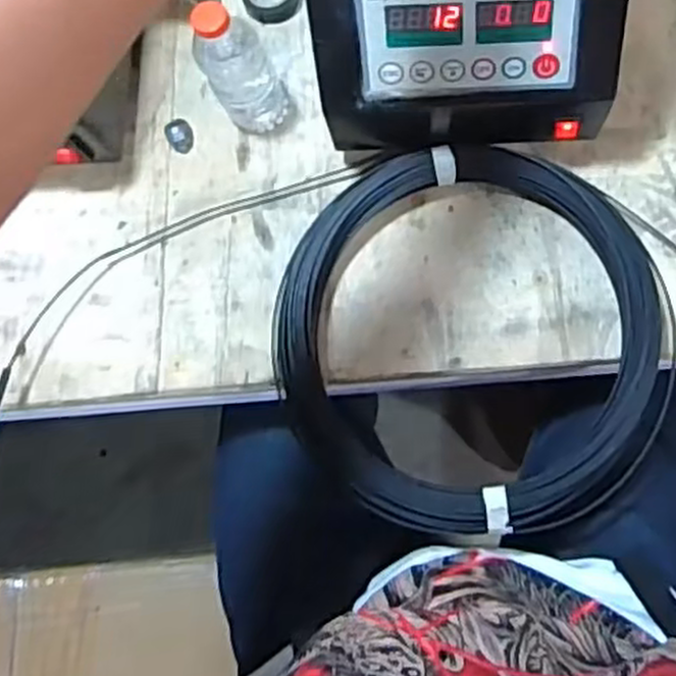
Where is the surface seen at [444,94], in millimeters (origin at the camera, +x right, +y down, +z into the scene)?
(77, -178, 539)

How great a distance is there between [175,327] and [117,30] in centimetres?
39.8

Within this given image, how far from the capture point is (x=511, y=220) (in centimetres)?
63.7

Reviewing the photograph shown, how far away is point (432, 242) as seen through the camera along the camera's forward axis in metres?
0.641

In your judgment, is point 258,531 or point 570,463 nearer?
point 570,463

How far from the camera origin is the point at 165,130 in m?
0.678

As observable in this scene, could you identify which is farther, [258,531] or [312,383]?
[258,531]

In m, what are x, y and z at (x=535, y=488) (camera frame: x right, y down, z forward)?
(0.145, 0.105, 0.575)

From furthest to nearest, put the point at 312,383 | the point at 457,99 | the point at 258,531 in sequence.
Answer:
1. the point at 258,531
2. the point at 312,383
3. the point at 457,99

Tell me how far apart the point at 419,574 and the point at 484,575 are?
0.044 m

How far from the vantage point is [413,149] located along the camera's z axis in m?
0.640

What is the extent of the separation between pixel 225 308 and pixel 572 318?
0.926ft

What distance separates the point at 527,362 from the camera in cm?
62.4

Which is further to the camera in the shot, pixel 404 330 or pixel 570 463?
pixel 404 330

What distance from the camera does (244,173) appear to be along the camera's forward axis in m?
0.674

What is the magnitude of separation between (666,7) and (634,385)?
0.351m

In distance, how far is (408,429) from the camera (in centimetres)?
140.6

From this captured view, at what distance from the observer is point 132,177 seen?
67.9cm

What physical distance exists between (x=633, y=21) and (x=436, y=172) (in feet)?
0.813

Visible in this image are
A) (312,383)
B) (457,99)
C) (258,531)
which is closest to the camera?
(457,99)

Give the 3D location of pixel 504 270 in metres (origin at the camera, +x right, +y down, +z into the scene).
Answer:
(0.138, -0.057, 0.631)

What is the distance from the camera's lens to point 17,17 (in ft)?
0.819

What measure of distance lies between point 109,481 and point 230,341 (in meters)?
0.958
